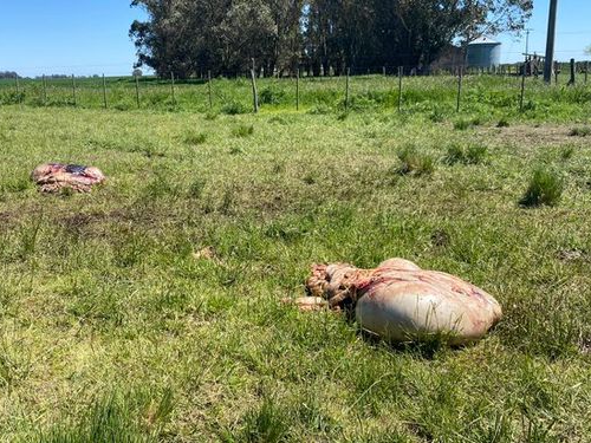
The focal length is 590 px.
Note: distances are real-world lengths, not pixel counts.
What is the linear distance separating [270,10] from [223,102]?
27.0 meters

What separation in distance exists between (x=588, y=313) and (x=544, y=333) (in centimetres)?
50

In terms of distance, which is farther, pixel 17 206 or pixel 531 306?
pixel 17 206

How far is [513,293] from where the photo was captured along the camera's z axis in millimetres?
4020

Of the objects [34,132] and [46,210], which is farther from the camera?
[34,132]

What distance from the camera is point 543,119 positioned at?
15.5m

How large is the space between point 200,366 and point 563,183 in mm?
5690

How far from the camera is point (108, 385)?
9.82 feet

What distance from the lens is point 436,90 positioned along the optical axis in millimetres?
21601

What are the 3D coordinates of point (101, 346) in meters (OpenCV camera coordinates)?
(-1.14, 0.73, 3.42)

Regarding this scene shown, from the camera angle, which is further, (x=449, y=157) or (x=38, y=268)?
(x=449, y=157)

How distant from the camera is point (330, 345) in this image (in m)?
3.42

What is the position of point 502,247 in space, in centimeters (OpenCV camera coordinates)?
(171, 21, 498)

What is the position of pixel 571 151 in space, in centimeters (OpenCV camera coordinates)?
(423, -107, 930)

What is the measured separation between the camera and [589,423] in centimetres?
272

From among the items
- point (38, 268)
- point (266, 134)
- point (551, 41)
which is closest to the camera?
point (38, 268)

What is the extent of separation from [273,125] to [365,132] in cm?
300

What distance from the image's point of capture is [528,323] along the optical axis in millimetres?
3577

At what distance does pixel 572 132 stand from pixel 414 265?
31.1 feet

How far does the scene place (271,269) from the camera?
4.75m

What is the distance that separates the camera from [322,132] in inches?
524

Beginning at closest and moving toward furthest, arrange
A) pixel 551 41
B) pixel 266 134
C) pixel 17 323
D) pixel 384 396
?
pixel 384 396 < pixel 17 323 < pixel 266 134 < pixel 551 41

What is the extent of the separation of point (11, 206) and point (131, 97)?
20.6 m
